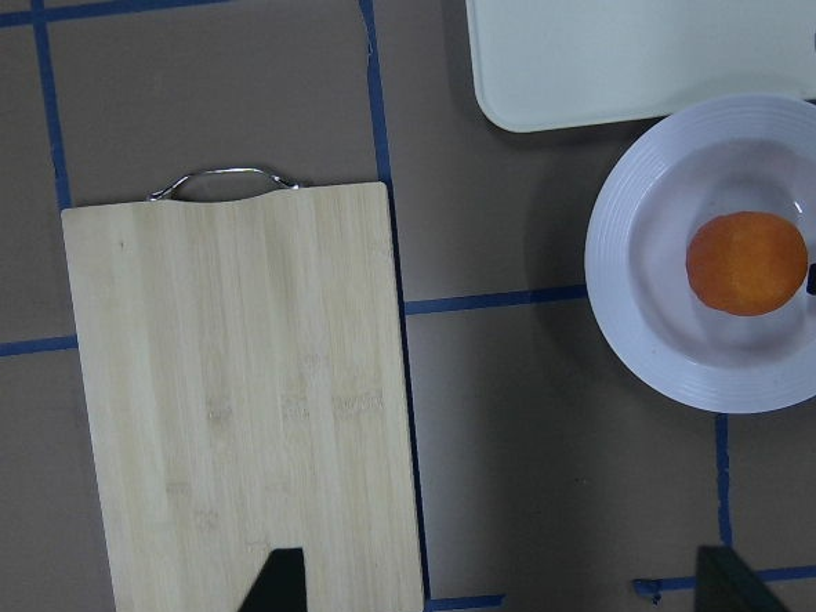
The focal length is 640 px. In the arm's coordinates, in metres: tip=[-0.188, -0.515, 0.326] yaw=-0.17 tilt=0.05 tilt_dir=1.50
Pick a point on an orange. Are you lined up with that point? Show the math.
Orange: at (747, 256)
Spot straight below the gripper: (467, 381)
Error right in the picture ≈ 0.179 m
Error up in the picture ≈ 0.088 m
Picture right, in the arm's axes = (cos(yaw), sin(yaw)) = (cos(-0.17), sin(-0.17)) = (0.986, -0.169)
Picture up, in the arm's axes = (-sin(yaw), cos(yaw)) = (0.169, 0.986)
Move = error right · picture right + error up · picture up = 0.179 · (0.986, -0.169) + 0.088 · (0.169, 0.986) = (0.191, 0.057) m
New position = tip + move = (-0.188, -0.515) + (0.191, 0.057) = (0.003, -0.458) m
Length of the move = √(0.191² + 0.057²) = 0.199 m
Lined up (within 0.02 m)? 0.199 ≥ 0.02, so no
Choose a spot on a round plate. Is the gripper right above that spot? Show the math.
Round plate: at (765, 152)
Spot straight below the gripper: (467, 381)
Error right in the picture ≈ 0.212 m
Error up in the picture ≈ 0.162 m
Picture right, in the arm's axes = (cos(yaw), sin(yaw)) = (cos(-0.17), sin(-0.17)) = (0.986, -0.169)
Picture up, in the arm's axes = (-sin(yaw), cos(yaw)) = (0.169, 0.986)
Move = error right · picture right + error up · picture up = 0.212 · (0.986, -0.169) + 0.162 · (0.169, 0.986) = (0.236, 0.124) m
New position = tip + move = (-0.188, -0.515) + (0.236, 0.124) = (0.048, -0.391) m
Length of the move = √(0.236² + 0.124²) = 0.267 m
Lined up (within 0.02 m)? 0.267 ≥ 0.02, so no
